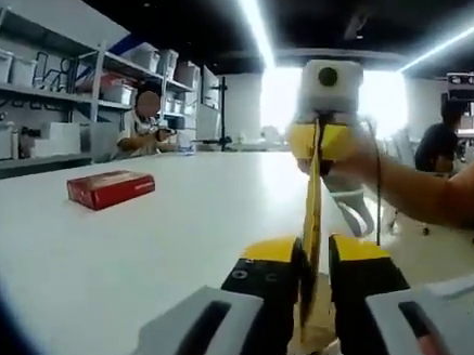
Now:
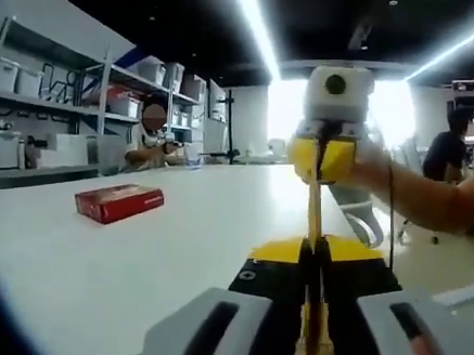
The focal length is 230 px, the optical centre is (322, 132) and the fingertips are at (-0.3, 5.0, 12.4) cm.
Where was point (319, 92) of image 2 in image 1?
[312, 84]
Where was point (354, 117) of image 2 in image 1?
[345, 108]
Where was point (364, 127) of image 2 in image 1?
[356, 117]
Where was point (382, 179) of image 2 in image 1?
[371, 169]
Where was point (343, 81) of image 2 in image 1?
[335, 74]
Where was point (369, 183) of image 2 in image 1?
[359, 173]
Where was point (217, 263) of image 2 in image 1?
[209, 254]
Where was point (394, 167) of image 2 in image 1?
[383, 158]
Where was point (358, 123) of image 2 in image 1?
[350, 114]
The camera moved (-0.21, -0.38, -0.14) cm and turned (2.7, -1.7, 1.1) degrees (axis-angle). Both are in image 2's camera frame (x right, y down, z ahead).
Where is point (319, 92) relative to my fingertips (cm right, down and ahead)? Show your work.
In image 1: (312, 84)
Lens distortion: small
With the camera's turn undone = (312, 84) rotated by (-2.7, 1.7, -1.1) degrees = (318, 95)
Disparity in y = 95 - 92 = 3 px, too small to triangulate
Estimated depth ~ 25.3 cm
Right of the camera = (x - centre x) * depth / focal length = (319 - 322) * 25.3 / 230 = -0.3 cm
Down from the camera = (y - centre y) * depth / focal length = (92 - 132) * 25.3 / 230 = -4.4 cm
From the fingertips = (right, down, depth) - fingertips = (-0.3, -4.4, 25.3) - (-0.3, 5.0, 12.4) = (0.0, -9.4, 12.9) cm
Between the fingers? no
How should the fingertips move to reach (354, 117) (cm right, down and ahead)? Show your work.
In image 1: (345, 108)
Lens distortion: small
With the camera's turn undone = (345, 108) rotated by (-2.7, 1.7, -1.1) degrees = (351, 118)
Disparity in x = 351 - 354 = -3 px, too small to triangulate
Estimated depth ~ 25.3 cm
Right of the camera = (x - centre x) * depth / focal length = (354 - 322) * 25.3 / 230 = 3.5 cm
Down from the camera = (y - centre y) * depth / focal length = (117 - 132) * 25.3 / 230 = -1.6 cm
From the fingertips = (right, down, depth) - fingertips = (3.5, -1.6, 25.3) - (-0.3, 5.0, 12.4) = (3.8, -6.6, 12.9) cm
Between the fingers? no
